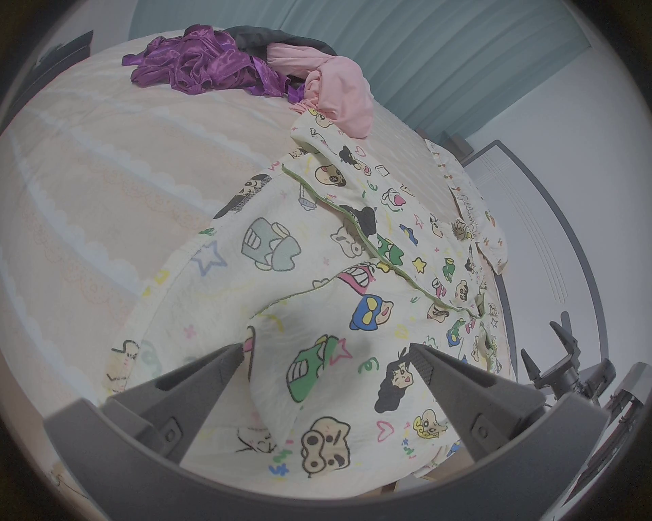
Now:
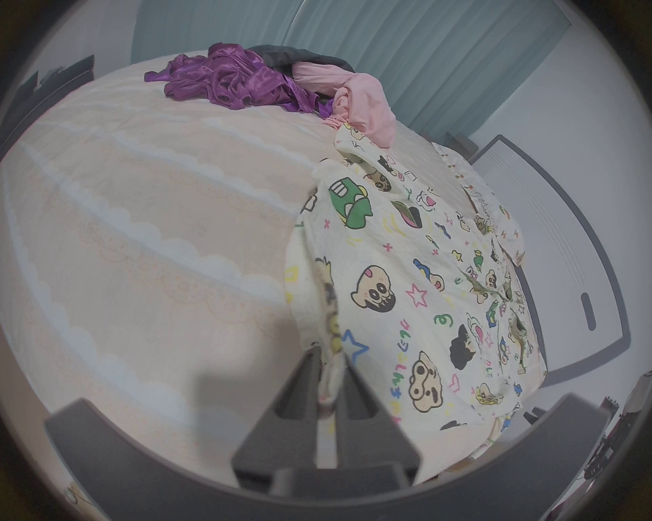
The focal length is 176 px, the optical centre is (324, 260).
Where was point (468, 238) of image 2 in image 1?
[439, 244]
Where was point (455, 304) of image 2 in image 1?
[402, 322]
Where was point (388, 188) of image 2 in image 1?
[343, 183]
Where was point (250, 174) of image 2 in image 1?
[176, 168]
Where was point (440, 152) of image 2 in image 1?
[432, 150]
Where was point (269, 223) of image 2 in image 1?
[178, 223]
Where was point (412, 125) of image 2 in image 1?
[407, 120]
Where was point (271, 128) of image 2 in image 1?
[221, 114]
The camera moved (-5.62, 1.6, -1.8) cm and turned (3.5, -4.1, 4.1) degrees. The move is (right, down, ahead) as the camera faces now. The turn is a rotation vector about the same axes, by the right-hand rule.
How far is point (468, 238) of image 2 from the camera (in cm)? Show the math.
Same point in image 1: (439, 244)
Lens distortion: too large to triangulate
Depth ≈ 27.8 cm
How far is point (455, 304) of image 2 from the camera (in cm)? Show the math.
Same point in image 1: (402, 322)
Lens distortion: too large to triangulate
Depth ≈ 17.3 cm
